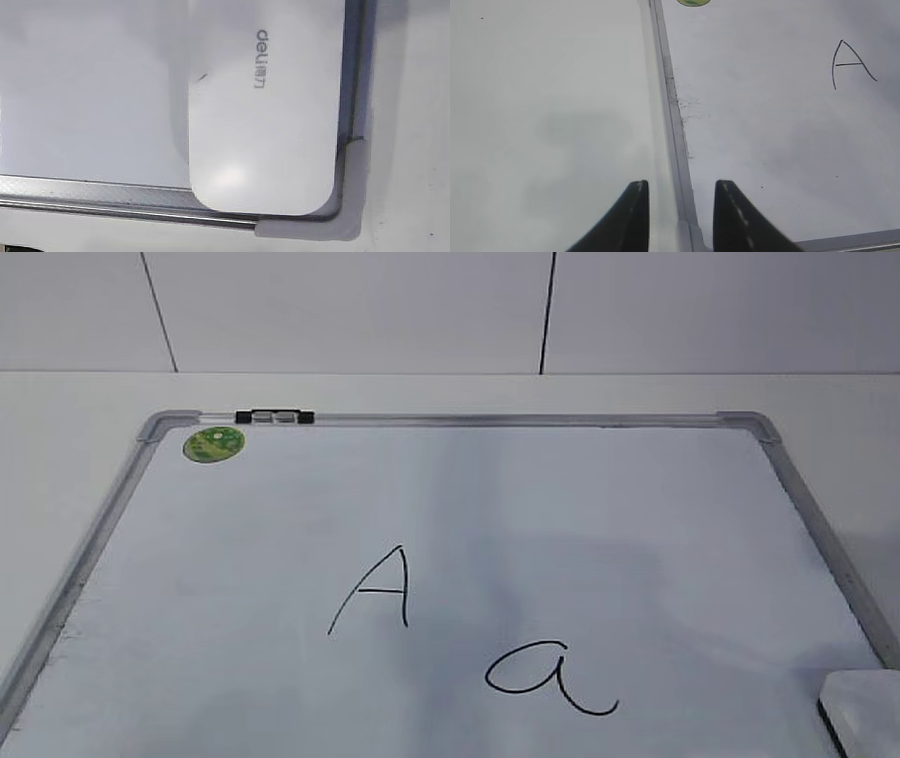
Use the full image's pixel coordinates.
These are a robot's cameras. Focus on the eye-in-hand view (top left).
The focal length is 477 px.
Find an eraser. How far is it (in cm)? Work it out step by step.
Pixel: (265, 90)
Endpoints: (188, 93), (339, 94)
Apparent size = sqrt((339 - 188)^2 + (94 - 93)^2) = 151 px
True size: about 6.0 cm
Depth = focal length * true size / apparent size = 477 * 6.0 / 151 = 19.0 cm
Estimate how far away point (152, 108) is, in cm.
24.3
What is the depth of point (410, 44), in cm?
21.8
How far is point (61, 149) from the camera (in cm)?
25.7
